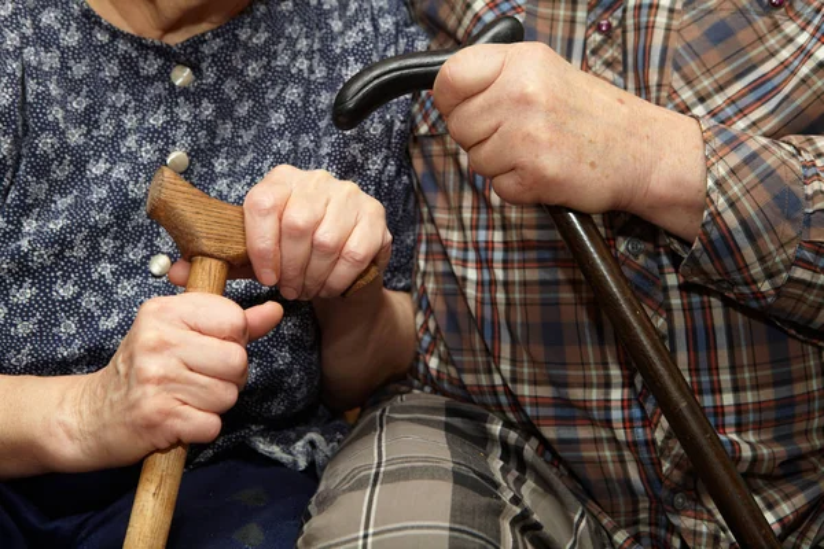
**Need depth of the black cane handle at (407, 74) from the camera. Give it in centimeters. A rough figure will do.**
Its depth is about 86 cm.

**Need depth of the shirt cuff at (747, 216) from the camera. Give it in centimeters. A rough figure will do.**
Its depth is about 85 cm.

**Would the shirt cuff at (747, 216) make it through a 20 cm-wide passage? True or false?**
true

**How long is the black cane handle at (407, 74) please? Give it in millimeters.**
Around 131 mm, longest side.

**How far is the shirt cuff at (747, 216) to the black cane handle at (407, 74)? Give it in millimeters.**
roughly 231 mm

